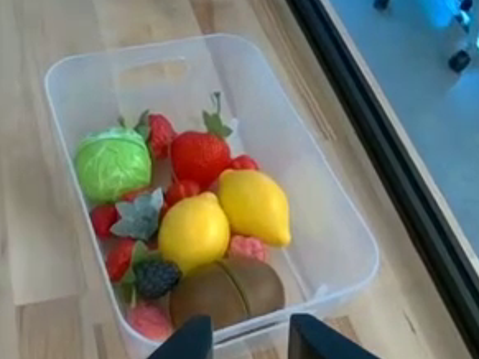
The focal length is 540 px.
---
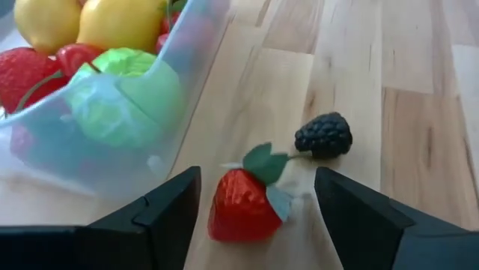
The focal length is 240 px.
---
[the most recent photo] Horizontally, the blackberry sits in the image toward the right.
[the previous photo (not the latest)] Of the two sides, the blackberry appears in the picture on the left.
